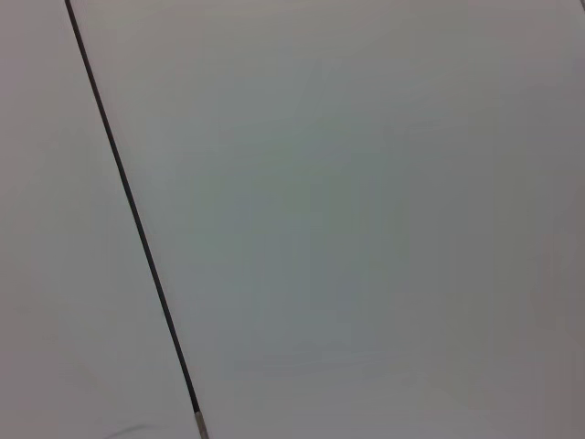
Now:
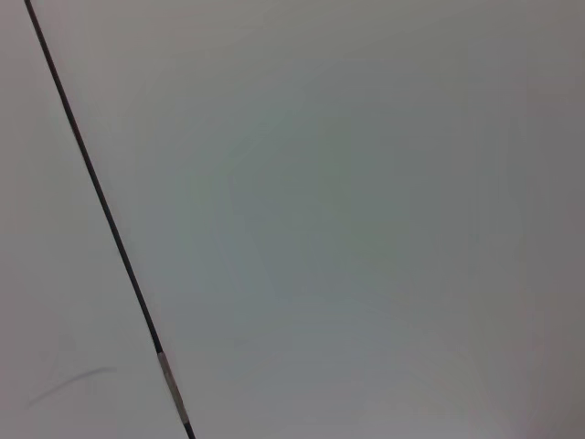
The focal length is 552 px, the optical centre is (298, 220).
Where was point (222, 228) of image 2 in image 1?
[260, 292]
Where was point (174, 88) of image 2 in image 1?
[220, 161]
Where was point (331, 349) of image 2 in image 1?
[362, 415]
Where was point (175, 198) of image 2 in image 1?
[218, 262]
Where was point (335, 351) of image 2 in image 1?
[365, 417]
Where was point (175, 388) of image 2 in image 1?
out of view
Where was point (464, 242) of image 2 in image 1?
[495, 312]
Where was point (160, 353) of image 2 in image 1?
[197, 412]
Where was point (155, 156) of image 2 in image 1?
[201, 223]
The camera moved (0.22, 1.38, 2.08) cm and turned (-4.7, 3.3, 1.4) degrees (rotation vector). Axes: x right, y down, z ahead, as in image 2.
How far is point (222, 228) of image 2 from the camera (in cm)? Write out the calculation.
In image 1: (260, 292)
Lens distortion: small
With the camera's turn undone = (260, 292) rotated by (4.7, -3.3, -1.4) degrees = (229, 248)
Parallax in y = 248 - 228 = 20 px
Pixels from centre = 248 - 220 = 28 px
Depth = (focal length * move down - pixels from centre * move ahead) / parallax = (552 * 1.38 - 28 * 2.08) / 20 = (761.76 - 58.24) / 20 = 703.52 / 20 = 35.2 cm
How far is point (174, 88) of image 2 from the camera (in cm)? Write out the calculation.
In image 1: (220, 161)
Lens distortion: small
With the camera's turn undone = (220, 161) rotated by (4.7, -3.3, -1.4) degrees = (184, 116)
Parallax in y = 116 - 88 = 28 px
Pixels from centre = 116 - 220 = -104 px
Depth = (focal length * move down - pixels from centre * move ahead) / parallax = (552 * 1.38 - (-104) * 2.08) / 28 = (761.76 - (-216.32)) / 28 = 978.08 / 28 = 34.9 cm
